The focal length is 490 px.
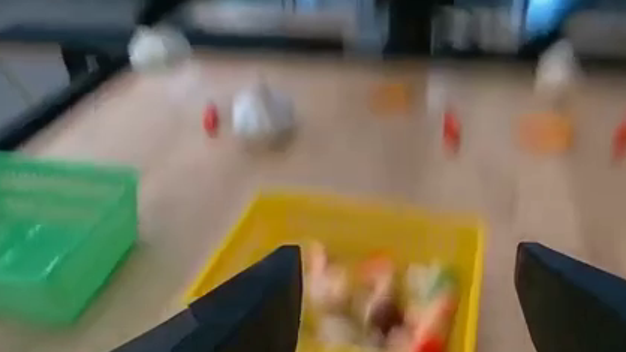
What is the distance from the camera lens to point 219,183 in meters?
0.44

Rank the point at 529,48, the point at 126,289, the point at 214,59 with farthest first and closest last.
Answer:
the point at 214,59, the point at 529,48, the point at 126,289

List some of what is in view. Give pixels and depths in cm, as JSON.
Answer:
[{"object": "yellow basket", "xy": [345, 294], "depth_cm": 29.7}]

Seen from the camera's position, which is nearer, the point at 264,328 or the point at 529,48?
the point at 264,328

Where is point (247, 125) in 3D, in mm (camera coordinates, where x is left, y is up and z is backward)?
(62, 49, -481)

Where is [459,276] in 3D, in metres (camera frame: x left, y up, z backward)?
(-0.092, -0.063, -0.295)

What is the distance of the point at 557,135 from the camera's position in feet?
1.48

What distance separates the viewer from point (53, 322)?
32.4cm

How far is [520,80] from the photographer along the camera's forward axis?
56.4cm

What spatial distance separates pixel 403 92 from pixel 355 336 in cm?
34.7

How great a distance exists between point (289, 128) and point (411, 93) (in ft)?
0.51

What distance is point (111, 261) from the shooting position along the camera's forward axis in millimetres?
358

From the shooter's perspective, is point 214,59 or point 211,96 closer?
point 211,96

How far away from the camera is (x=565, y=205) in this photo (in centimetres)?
37.9

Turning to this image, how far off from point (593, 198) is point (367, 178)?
0.629 feet

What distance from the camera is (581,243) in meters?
0.34

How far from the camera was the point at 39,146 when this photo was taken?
1.712ft

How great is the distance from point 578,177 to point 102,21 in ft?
11.47
